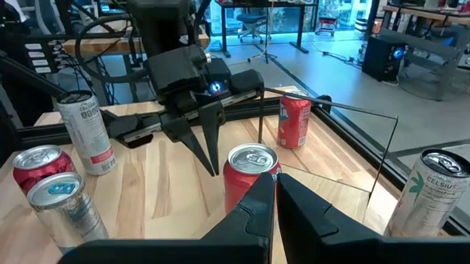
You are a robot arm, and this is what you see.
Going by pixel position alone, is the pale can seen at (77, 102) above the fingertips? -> Yes.
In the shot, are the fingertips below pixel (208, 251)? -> No.
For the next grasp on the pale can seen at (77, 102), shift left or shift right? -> Left, I think.
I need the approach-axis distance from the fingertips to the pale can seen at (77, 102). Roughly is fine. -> About 13 inches along the axis.
